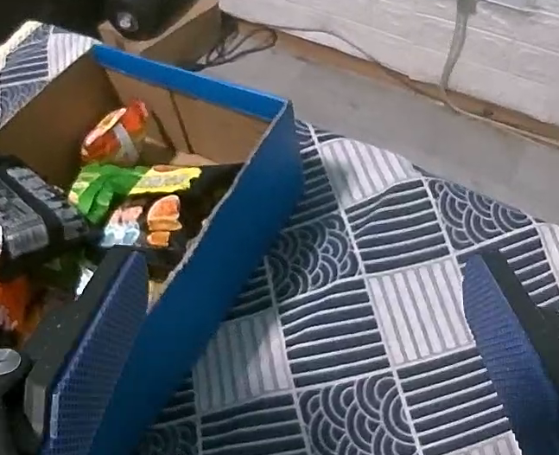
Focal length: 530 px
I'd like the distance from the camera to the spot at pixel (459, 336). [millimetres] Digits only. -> 384
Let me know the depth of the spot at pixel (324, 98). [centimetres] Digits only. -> 106
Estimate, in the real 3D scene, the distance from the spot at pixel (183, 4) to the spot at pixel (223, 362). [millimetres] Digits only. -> 941
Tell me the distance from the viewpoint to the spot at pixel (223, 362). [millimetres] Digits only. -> 396
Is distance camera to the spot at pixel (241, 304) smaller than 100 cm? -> Yes
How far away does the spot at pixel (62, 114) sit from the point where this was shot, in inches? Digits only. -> 19
